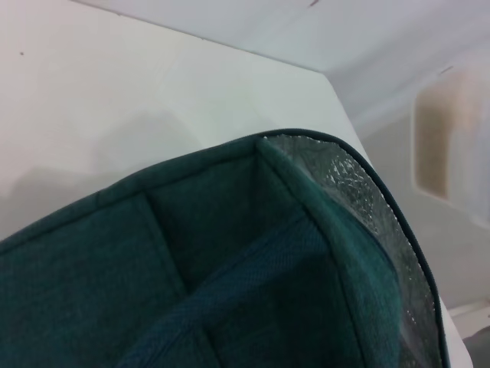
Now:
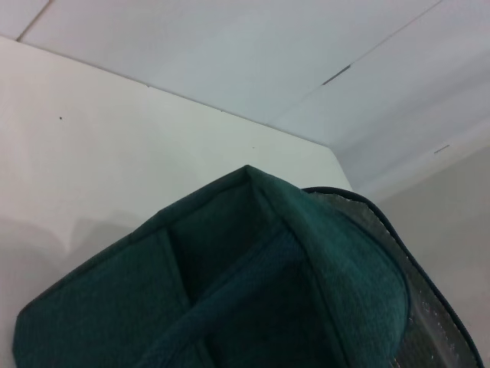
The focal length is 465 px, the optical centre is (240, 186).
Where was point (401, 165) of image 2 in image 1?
[402, 90]
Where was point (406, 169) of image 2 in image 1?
[407, 93]
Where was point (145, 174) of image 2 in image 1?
[117, 110]
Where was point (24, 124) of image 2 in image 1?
out of view
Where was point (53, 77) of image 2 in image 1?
[10, 10]
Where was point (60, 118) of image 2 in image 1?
[21, 54]
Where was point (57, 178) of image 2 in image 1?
[19, 117]
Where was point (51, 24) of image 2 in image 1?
out of view
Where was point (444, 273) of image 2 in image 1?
[444, 198]
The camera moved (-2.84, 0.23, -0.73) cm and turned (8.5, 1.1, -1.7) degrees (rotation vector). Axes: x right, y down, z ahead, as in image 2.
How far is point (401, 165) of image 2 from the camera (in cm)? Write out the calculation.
Same point in image 1: (402, 90)
Lens distortion: small
With the camera's turn undone = (402, 90) rotated by (-8.5, -1.1, 1.7) degrees = (391, 165)
Parallax in x = 391 − 401 = -10 px
Pixels from centre = 391 − 240 = 151 px
Depth = (focal length × move right − pixels from centre × move ahead) ÷ parallax = (465 × (-2.84) − 151 × (-0.73)) ÷ (-10) = (-1320.6 − (-110.23)) ÷ (-10) = -1210.37 ÷ (-10) = 121.0 cm
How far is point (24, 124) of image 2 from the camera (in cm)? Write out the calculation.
Same point in image 1: out of view, so can't triangulate
Estimated depth ≈ 33.6 cm
